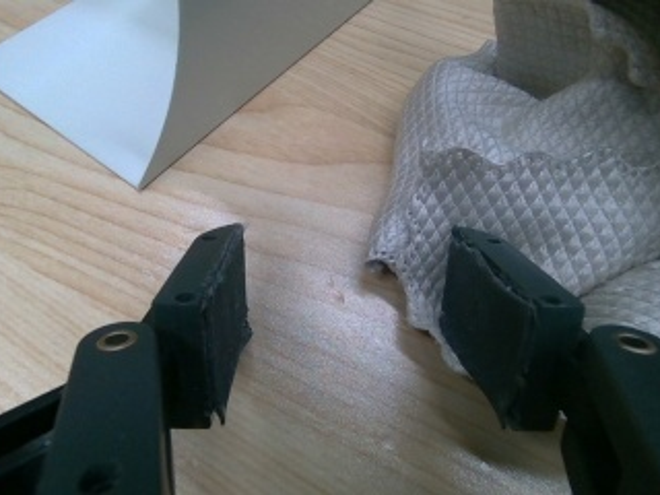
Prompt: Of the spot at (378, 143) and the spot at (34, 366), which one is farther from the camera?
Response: the spot at (378, 143)

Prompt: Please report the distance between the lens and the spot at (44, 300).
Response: about 0.107 metres

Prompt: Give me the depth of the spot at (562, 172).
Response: about 0.096 metres

